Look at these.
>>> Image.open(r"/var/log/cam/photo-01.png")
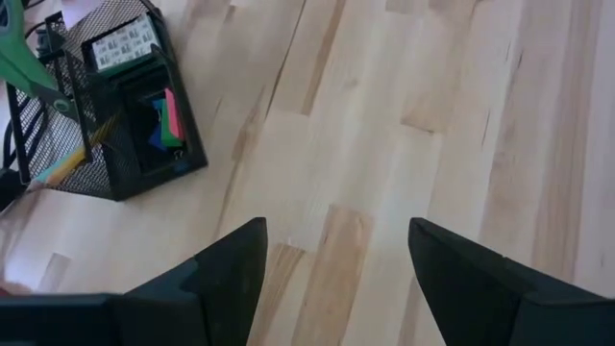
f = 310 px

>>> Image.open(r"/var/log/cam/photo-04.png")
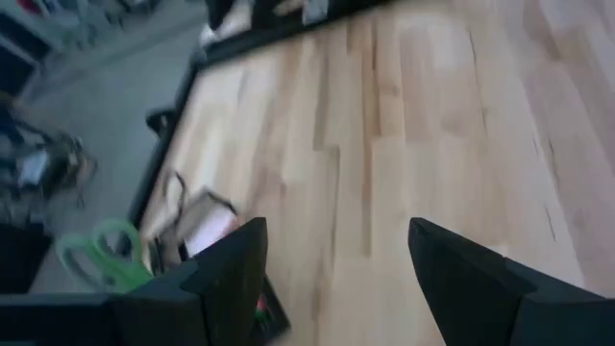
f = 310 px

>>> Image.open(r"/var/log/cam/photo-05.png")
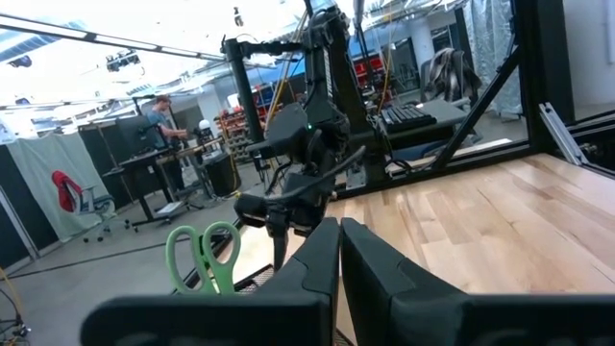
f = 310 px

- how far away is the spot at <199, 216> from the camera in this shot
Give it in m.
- about 3.280 m
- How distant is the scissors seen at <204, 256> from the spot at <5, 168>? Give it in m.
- about 4.547 m
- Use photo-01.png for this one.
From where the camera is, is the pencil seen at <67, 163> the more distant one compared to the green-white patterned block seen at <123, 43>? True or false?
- false
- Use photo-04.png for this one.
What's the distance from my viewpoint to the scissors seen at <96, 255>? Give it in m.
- about 0.314 m
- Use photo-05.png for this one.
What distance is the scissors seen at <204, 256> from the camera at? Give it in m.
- about 0.298 m
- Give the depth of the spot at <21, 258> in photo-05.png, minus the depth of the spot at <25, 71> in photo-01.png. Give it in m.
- 3.157 m
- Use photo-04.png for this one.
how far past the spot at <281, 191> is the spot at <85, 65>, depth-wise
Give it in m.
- about 2.937 m
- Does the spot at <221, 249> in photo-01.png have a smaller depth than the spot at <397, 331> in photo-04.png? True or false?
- true
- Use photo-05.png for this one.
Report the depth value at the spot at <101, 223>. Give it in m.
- about 3.886 m
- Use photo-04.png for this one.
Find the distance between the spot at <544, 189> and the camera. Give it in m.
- about 0.312 m
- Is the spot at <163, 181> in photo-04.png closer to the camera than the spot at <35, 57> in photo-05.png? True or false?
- true
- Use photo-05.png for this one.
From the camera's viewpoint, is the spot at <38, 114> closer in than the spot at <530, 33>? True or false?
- false
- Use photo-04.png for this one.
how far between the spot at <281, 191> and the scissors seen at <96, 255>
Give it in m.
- about 0.225 m
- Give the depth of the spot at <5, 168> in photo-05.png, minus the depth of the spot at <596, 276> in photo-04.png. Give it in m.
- 3.170 m
